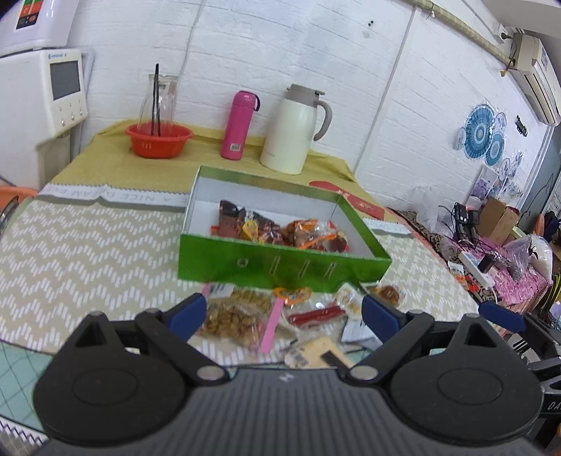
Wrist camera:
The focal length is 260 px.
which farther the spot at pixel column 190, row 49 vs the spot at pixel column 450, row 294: The spot at pixel column 190, row 49
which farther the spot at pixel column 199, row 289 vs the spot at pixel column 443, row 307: The spot at pixel column 443, row 307
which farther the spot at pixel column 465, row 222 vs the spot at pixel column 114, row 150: The spot at pixel column 465, row 222
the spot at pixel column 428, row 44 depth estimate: 701 millimetres
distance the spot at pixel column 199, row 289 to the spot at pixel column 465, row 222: 1254 millimetres
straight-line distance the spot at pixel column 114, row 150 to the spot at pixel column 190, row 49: 346 millimetres
